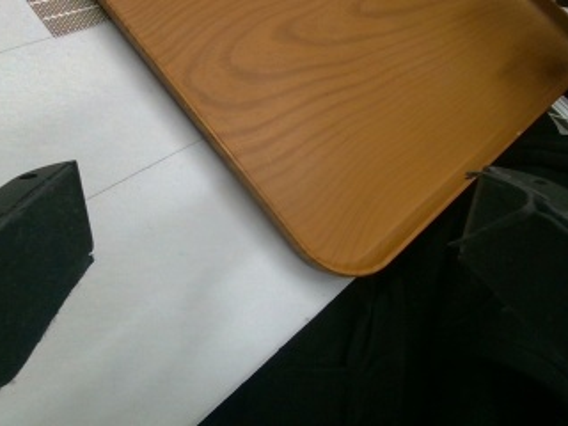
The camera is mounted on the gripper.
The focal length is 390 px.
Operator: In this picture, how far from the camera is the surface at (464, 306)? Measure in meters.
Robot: I'd say 0.237 meters.
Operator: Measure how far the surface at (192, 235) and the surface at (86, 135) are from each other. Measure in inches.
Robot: roughly 2.8 inches
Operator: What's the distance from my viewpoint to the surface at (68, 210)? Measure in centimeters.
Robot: Looks like 7.7 centimeters.
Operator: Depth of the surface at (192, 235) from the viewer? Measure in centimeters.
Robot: It's 18.0 centimeters away.
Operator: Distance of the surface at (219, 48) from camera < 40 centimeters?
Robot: Yes.
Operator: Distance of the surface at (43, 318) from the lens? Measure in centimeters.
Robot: Its depth is about 7.0 centimeters.
